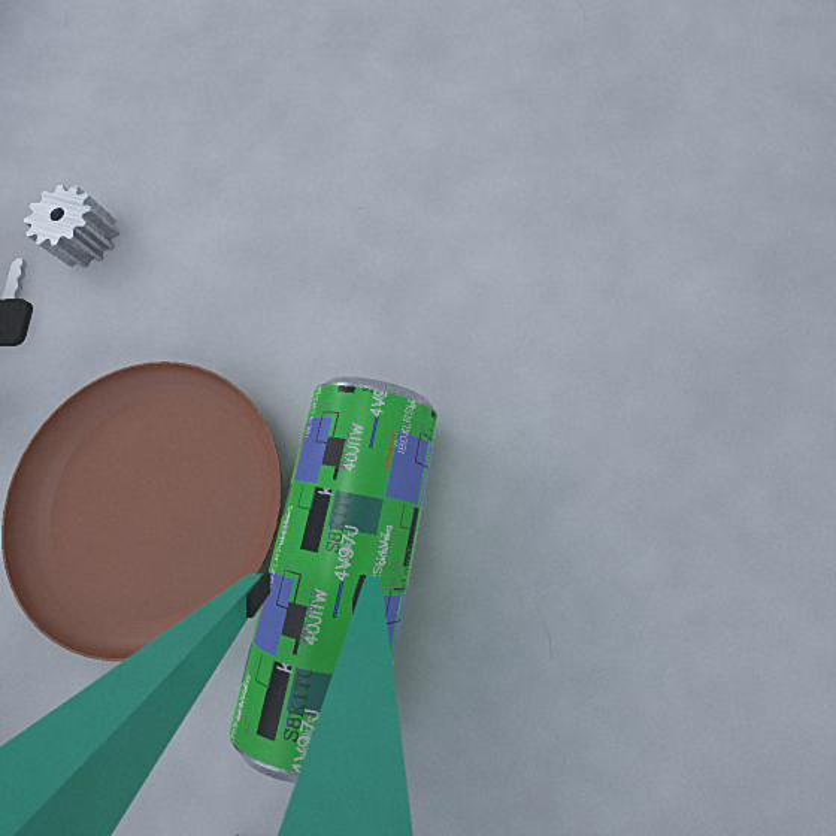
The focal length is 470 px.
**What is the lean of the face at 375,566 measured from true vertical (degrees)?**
About 50 degrees

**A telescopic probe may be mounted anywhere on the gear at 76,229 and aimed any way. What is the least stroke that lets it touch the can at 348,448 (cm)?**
About 17 cm

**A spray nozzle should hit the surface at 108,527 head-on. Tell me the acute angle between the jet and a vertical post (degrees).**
About 0 degrees

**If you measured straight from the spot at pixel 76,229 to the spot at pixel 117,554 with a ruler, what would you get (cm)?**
About 17 cm

